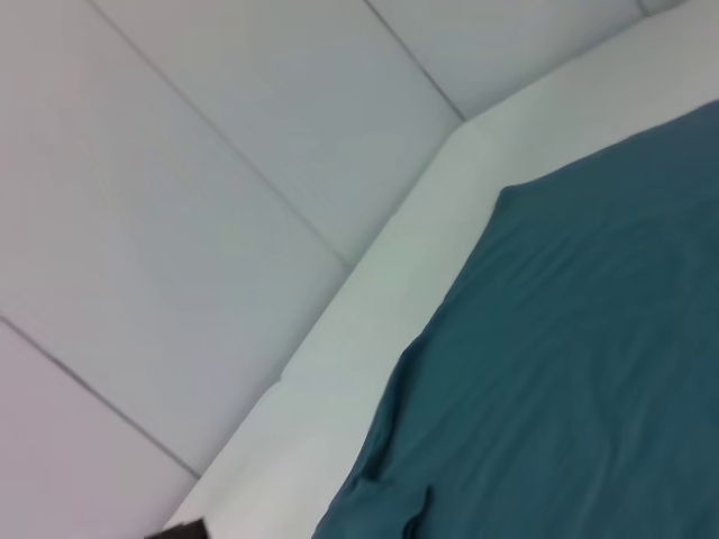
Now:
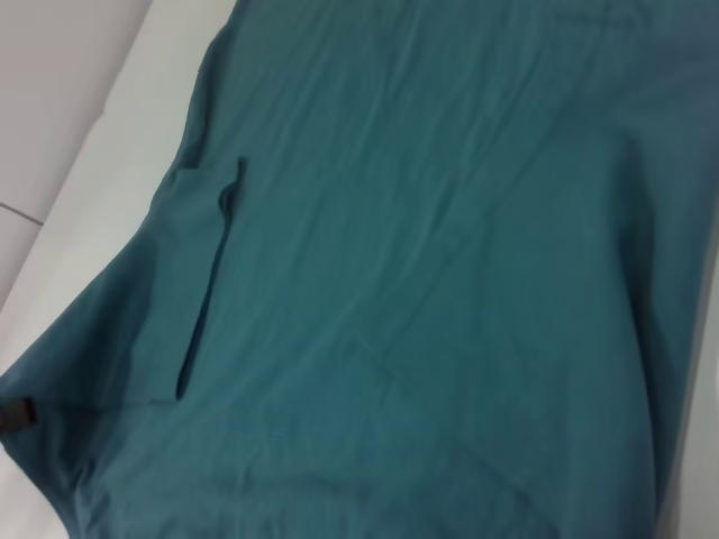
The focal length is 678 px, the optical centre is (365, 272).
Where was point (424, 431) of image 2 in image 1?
out of view
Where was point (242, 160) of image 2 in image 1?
[430, 488]
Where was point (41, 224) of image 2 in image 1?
[198, 477]
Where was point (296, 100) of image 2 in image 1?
[497, 438]
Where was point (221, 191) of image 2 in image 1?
[406, 523]
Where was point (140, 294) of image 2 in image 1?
out of view
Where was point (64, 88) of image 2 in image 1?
[252, 350]
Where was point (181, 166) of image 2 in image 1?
[362, 475]
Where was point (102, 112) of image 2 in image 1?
[278, 376]
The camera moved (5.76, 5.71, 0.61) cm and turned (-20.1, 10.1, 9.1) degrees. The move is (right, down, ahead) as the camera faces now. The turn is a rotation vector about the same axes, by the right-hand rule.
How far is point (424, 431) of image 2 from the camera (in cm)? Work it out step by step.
In image 1: out of view, so can't triangulate
Depth by eye ~ 27.3 cm
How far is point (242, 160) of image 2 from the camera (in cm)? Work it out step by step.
In image 1: (430, 488)
Lens distortion: small
With the camera's turn undone = (430, 488) rotated by (20.1, -10.1, -9.1) degrees = (322, 240)
Parallax in x = 322 - 242 = 80 px
Pixels from centre = 322 - 365 = -43 px
Depth = (focal length * move right - pixels from centre * move ahead) / parallax = (678 * 5.76 - (-43) * 0.61) / 80 = (3905.28 - (-26.23)) / 80 = 3931.51 / 80 = 49.1 cm
